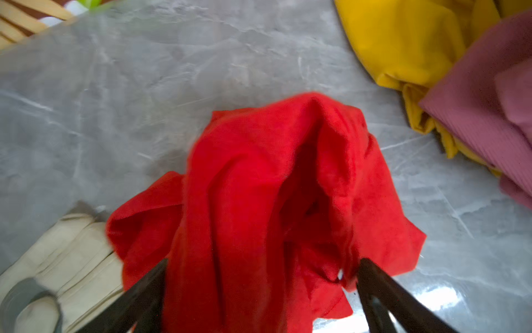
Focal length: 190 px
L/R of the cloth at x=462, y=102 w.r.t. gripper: right
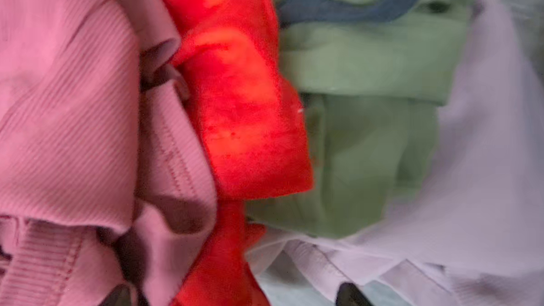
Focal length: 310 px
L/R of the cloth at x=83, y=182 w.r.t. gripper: left
